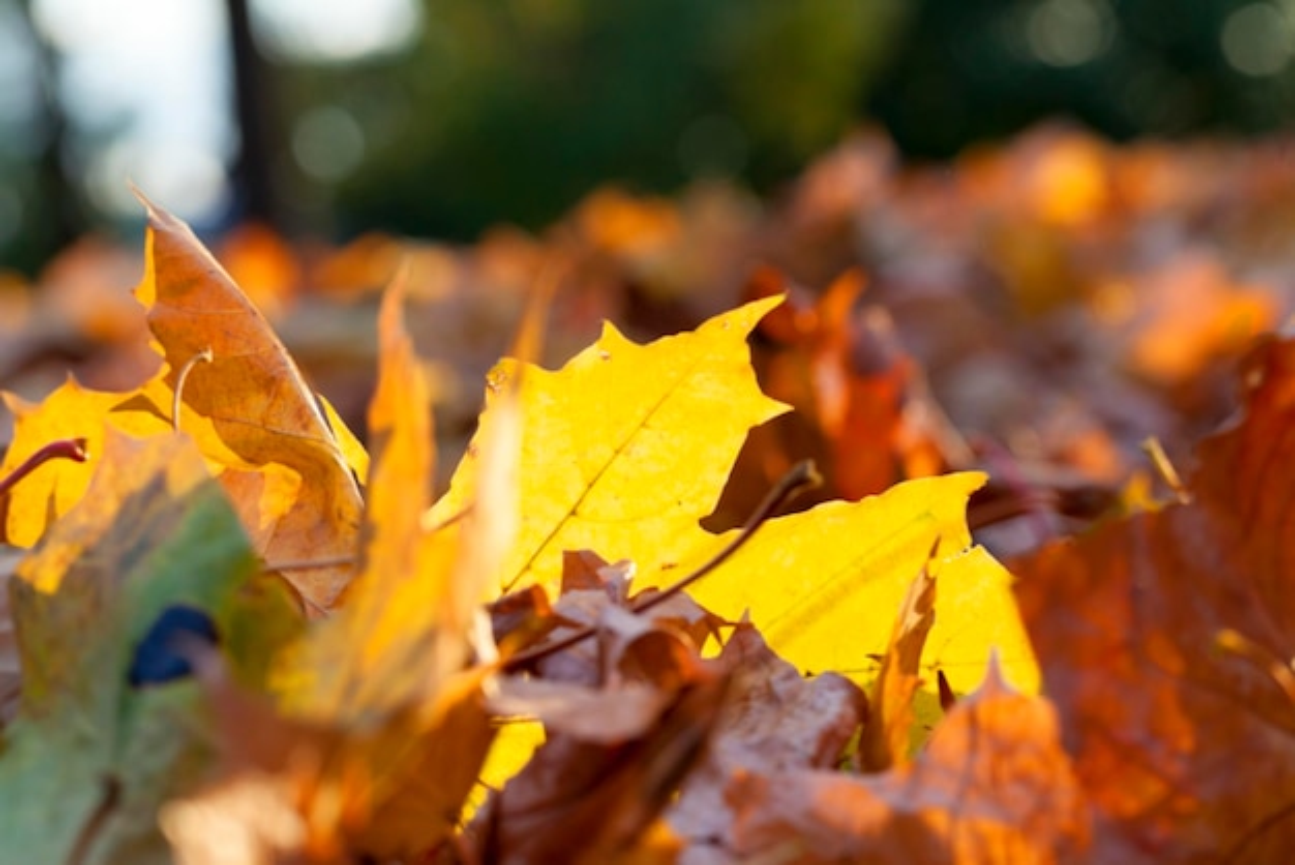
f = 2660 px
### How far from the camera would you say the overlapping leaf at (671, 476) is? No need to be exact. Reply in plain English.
About 52 cm from the camera.

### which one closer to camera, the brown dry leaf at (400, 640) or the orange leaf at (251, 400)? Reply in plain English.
The brown dry leaf is nearer the lens.

